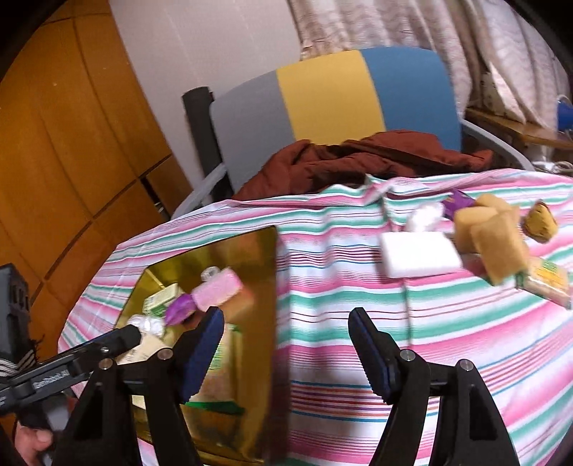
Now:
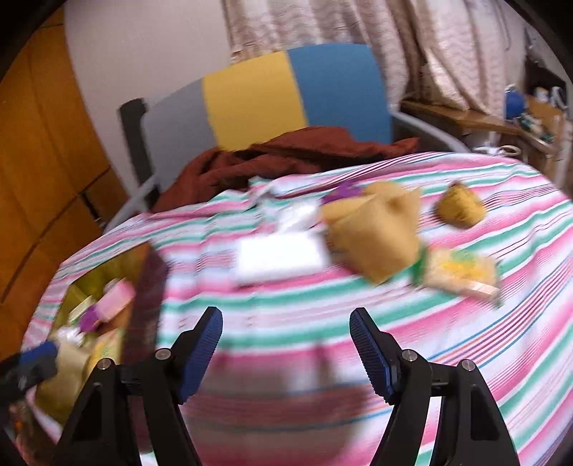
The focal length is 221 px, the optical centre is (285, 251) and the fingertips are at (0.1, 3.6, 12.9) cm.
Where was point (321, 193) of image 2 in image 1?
[434, 197]
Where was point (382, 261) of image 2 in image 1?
[506, 264]
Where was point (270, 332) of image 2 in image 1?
[426, 324]
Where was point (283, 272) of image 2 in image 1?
[426, 269]
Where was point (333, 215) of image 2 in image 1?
[468, 221]
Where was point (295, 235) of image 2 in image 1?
[432, 235]
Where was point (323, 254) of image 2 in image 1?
[457, 255]
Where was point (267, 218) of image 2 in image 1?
[391, 217]
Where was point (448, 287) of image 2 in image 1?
[538, 290]
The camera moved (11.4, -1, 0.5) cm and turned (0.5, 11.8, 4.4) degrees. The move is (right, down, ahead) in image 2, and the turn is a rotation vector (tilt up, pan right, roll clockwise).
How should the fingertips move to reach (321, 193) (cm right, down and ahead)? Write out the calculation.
Match in image 1: (434, 197)
Lens distortion: too large to triangulate
Estimated depth ≈ 33.6 cm
Right of the camera ≈ 5.7 cm
Down from the camera ≈ -9.0 cm
From the fingertips = (right, down, depth) - fingertips = (5.7, -9.0, 33.6) - (0.1, 3.6, 12.9) = (5.6, -12.6, 20.7) cm
Between the fingers? no
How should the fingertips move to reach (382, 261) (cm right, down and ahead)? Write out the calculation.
Match in image 1: (506, 264)
Lens distortion: too large to triangulate
Estimated depth ≈ 18.0 cm
Right of the camera ≈ 8.5 cm
Down from the camera ≈ 0.9 cm
From the fingertips = (right, down, depth) - fingertips = (8.5, 0.9, 18.0) - (0.1, 3.6, 12.9) = (8.4, -2.7, 5.1) cm
Between the fingers? no
